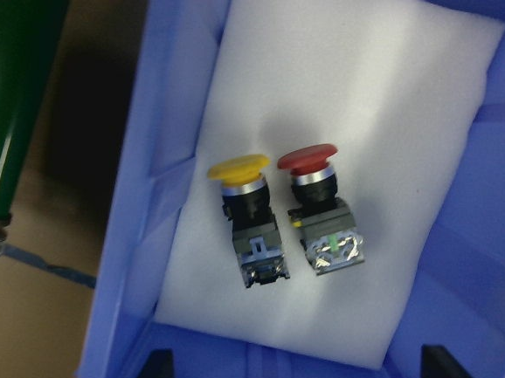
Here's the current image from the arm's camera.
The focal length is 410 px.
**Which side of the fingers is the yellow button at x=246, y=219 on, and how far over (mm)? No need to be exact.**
Left 23 mm.

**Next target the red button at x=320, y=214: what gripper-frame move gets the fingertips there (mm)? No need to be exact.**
Right 22 mm; up 44 mm; forward 96 mm.

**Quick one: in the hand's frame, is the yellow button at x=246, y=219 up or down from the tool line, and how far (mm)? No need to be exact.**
Up 41 mm.

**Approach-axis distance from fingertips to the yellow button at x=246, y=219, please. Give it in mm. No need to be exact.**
Approx. 95 mm.

